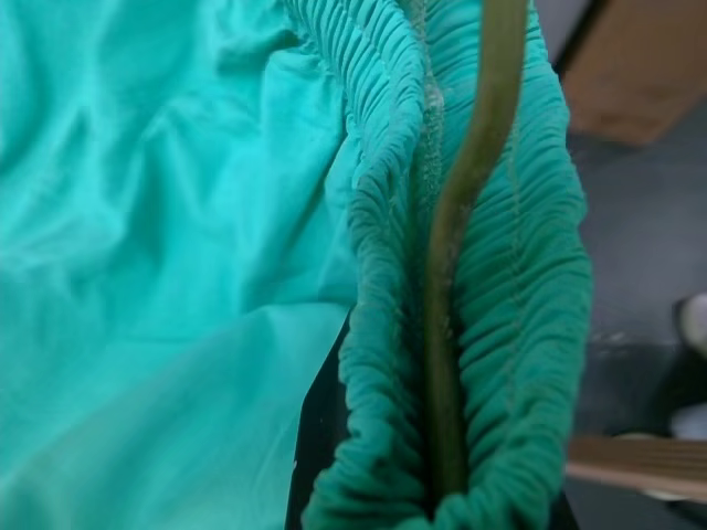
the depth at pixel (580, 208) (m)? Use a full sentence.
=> Pixel (580, 208) lies at roughly 0.067 m from the camera.
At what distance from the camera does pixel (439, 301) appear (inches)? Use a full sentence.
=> The distance between the lens and pixel (439, 301) is 2.5 in.
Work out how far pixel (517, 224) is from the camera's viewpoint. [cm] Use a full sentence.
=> The camera is separated from pixel (517, 224) by 6.7 cm.
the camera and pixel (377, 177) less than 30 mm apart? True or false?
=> false
